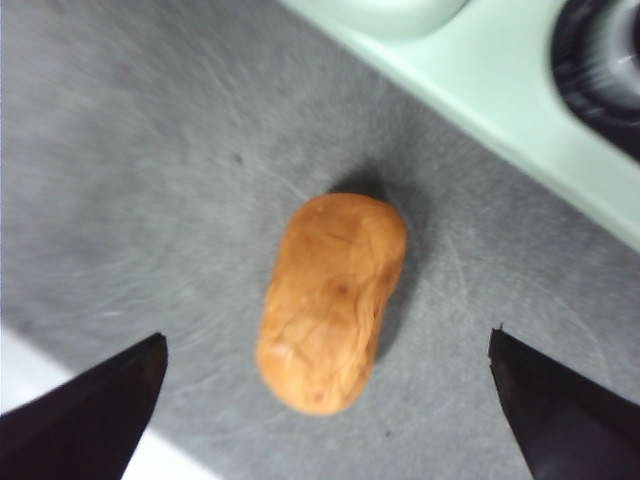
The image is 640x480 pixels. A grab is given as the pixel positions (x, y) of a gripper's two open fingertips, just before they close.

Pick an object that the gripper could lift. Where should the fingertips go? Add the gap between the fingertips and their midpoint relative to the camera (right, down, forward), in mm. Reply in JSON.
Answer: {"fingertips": [[255, 269], [413, 310]], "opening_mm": 70, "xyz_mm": [2, 22, 192]}

